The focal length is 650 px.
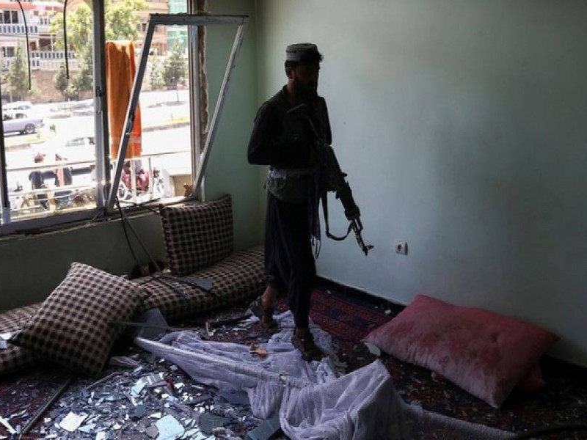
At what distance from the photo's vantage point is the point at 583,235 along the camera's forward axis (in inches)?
127

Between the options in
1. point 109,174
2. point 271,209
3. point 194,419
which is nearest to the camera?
point 194,419

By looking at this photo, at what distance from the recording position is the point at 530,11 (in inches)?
129

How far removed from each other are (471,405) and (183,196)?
2584 mm

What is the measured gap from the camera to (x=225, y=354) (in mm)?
3555

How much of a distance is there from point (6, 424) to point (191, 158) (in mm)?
2327

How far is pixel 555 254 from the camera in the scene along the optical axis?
3356 mm

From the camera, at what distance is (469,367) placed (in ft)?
10.6

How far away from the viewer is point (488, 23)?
3.45 m

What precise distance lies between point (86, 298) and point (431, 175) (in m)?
2.11

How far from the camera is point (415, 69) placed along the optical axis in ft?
12.5

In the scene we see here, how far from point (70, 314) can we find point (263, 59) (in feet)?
7.82

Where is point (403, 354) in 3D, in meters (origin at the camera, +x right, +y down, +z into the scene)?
(0.60, 0.73, 3.52)

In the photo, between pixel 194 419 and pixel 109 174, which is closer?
pixel 194 419

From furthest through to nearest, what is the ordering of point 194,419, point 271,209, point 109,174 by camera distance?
point 109,174, point 271,209, point 194,419

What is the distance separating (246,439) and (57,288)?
1468mm

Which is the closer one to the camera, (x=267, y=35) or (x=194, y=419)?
(x=194, y=419)

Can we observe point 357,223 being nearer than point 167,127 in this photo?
Yes

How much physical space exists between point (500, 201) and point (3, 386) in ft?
9.21

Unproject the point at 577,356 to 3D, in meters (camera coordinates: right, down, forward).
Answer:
(1.47, 0.71, 3.35)

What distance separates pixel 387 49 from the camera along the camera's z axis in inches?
155

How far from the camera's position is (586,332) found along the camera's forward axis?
330 cm

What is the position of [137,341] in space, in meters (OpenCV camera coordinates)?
(-0.89, 0.69, 3.68)
